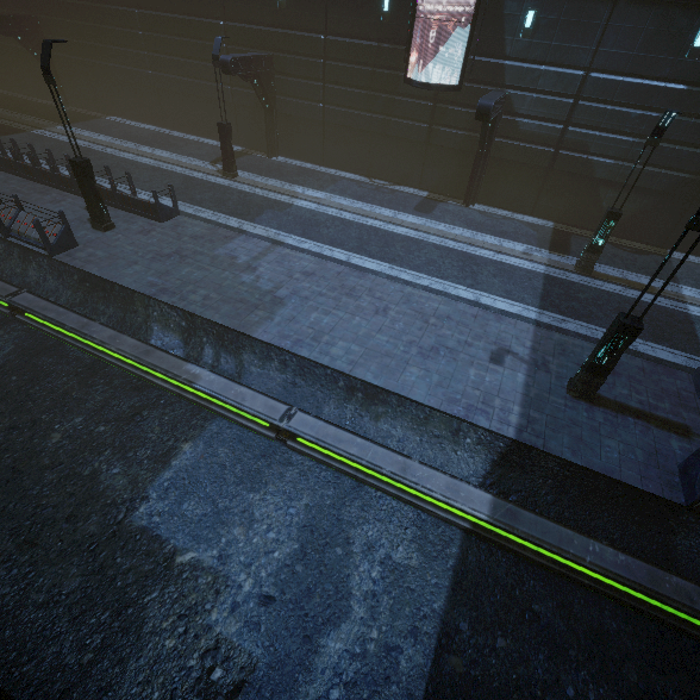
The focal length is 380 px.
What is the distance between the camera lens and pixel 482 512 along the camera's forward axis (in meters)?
7.84

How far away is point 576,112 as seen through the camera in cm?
1620

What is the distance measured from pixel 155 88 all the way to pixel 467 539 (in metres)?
30.4

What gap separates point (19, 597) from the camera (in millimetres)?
6849

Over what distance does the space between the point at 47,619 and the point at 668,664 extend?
1108 centimetres

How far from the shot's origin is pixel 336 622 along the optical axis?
6.86 meters

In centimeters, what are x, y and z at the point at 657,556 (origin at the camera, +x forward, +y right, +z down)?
(791, 655, 440)

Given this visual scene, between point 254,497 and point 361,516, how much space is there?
2.43 metres

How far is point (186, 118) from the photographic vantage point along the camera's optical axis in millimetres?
25018

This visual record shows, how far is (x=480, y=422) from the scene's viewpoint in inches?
361

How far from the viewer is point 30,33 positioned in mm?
25193

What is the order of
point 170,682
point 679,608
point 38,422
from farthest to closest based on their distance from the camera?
point 38,422, point 679,608, point 170,682

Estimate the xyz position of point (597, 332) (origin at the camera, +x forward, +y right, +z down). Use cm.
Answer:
(1228, 805, -55)

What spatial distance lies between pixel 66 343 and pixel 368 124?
17.2 m

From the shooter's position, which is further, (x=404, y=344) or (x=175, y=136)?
(x=175, y=136)

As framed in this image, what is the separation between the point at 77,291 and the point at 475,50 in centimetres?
1845

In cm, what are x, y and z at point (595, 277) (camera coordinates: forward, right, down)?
(1507, 980, -286)

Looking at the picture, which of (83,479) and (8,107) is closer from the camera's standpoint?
(83,479)

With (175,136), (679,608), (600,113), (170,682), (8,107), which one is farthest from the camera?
(8,107)

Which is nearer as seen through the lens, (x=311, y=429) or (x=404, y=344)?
(x=311, y=429)

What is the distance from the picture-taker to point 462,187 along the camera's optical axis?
2009 centimetres

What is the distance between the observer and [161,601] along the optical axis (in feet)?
22.7

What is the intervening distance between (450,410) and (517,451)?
1792mm
